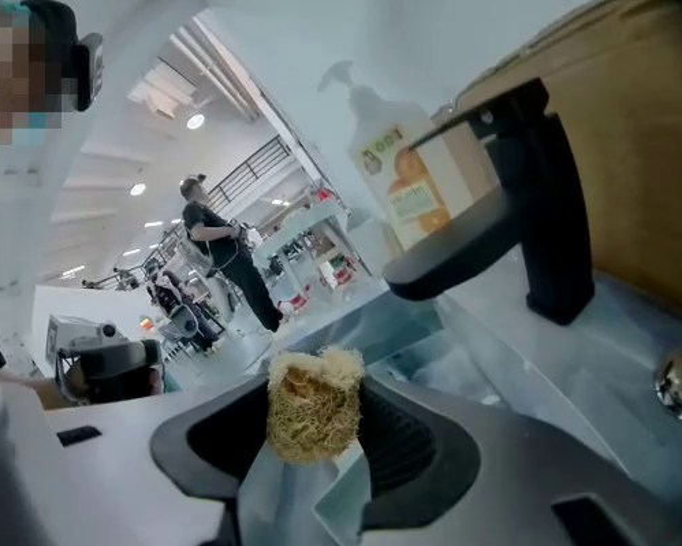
Checking point (480, 323) against point (457, 315), the one with less depth is point (480, 323).
Checking point (440, 320) against point (227, 99), the one with less depth is point (440, 320).
Checking point (454, 177) against point (438, 110), the one with less depth is point (454, 177).
The estimated distance from point (480, 323) to point (438, 110) is 32 cm.
Point (412, 114) sits 18 cm from the camera.
Going straight from point (457, 315) to point (454, 177) covers 17 cm.
Between point (440, 320) and point (412, 114), the distance is 33 cm.
